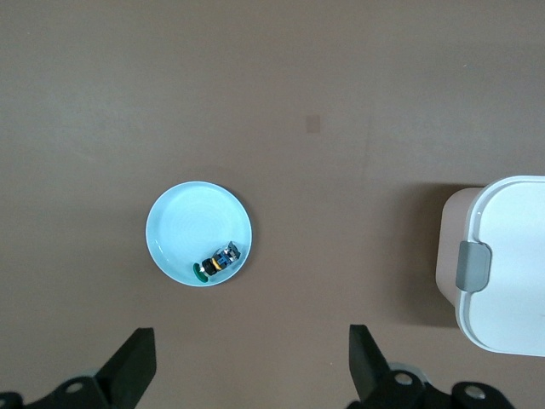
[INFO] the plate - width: 183 millimeters.
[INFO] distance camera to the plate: 579 millimeters.
